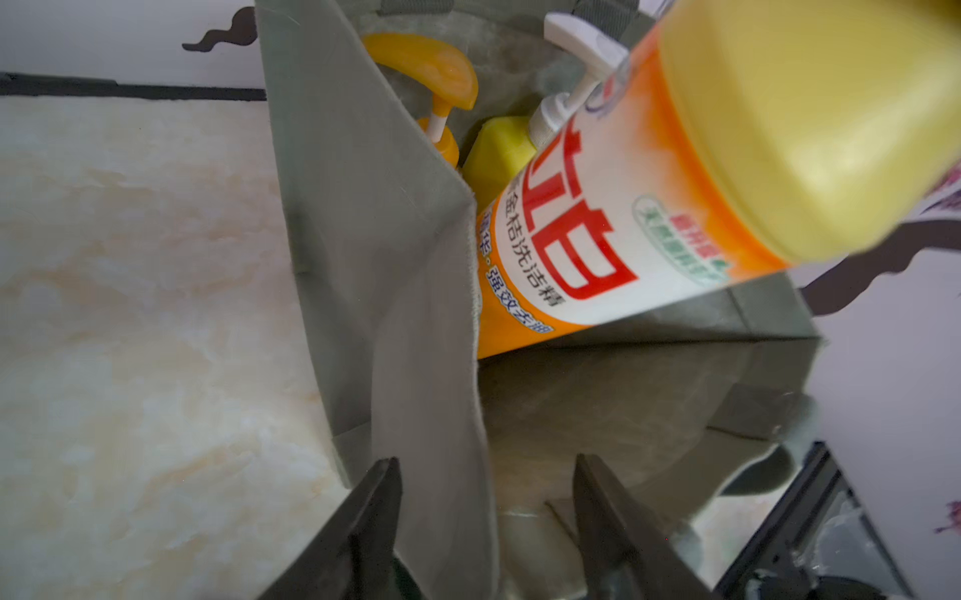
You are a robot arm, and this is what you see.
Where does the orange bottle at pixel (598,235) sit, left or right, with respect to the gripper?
Right.
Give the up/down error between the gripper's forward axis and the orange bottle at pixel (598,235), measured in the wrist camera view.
Up by 0.061 m.
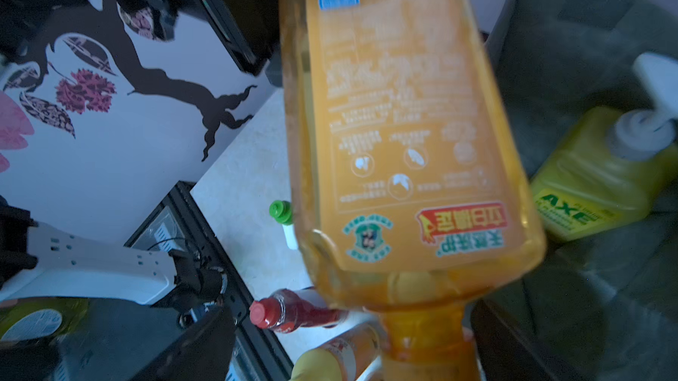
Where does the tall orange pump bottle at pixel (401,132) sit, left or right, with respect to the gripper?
Right.
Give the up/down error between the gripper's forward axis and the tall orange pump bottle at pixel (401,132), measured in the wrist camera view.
Up by 0.061 m.
